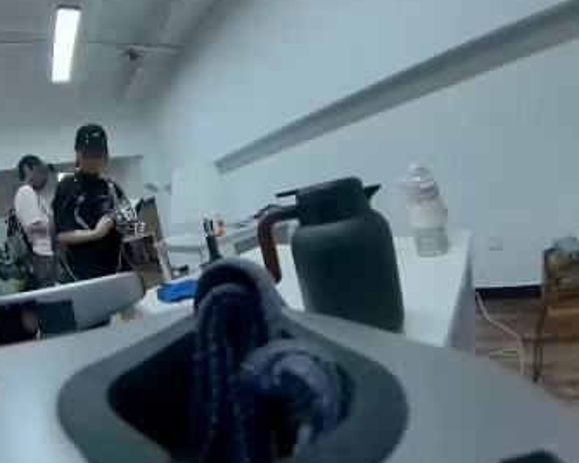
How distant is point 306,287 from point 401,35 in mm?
1702

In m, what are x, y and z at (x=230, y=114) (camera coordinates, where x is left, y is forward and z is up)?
(0.585, 2.461, 1.204)

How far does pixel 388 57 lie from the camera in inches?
55.43

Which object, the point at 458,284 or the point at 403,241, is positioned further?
the point at 403,241

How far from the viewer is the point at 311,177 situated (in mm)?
2220

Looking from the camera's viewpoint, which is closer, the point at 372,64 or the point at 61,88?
the point at 372,64

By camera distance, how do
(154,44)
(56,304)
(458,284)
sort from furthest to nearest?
(154,44), (458,284), (56,304)

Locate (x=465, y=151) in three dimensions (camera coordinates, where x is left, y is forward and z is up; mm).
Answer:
(-1089, 1441, 435)

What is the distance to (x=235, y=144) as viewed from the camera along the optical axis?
2.546 m

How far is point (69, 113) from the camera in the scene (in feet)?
9.279

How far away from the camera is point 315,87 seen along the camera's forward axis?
1786mm

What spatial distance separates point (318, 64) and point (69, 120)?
379.8cm

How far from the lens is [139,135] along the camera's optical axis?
370.7 centimetres

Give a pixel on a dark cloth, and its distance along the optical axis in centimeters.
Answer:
(229, 348), 8.9 centimeters

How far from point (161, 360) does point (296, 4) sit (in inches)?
92.70

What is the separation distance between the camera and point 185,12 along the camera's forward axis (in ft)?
6.769

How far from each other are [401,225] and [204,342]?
1959 mm

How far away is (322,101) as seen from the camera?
179.7 centimetres
